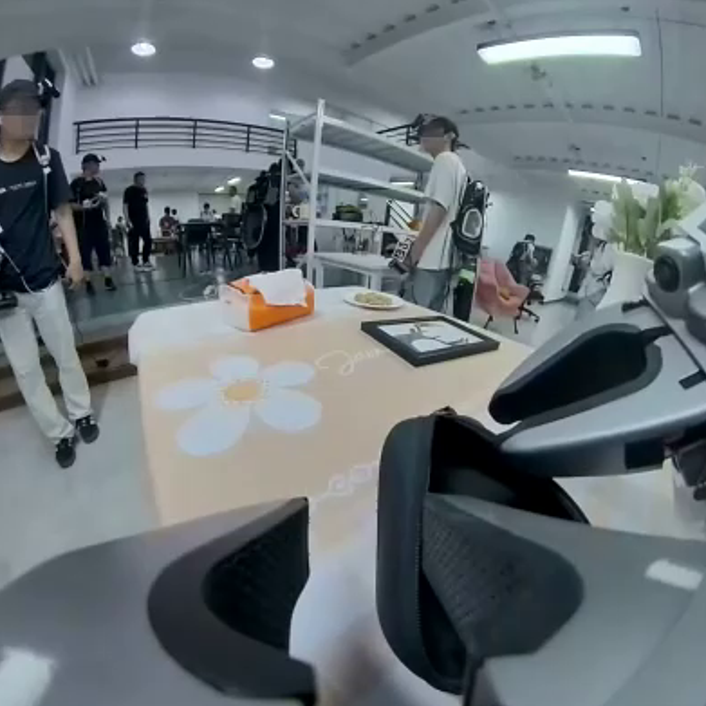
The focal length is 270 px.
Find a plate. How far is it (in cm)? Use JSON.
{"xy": [394, 302], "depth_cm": 65.3}
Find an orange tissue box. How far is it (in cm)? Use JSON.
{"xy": [246, 309], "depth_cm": 41.0}
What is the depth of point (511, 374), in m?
0.159
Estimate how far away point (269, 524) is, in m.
0.073
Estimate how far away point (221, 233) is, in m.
3.752
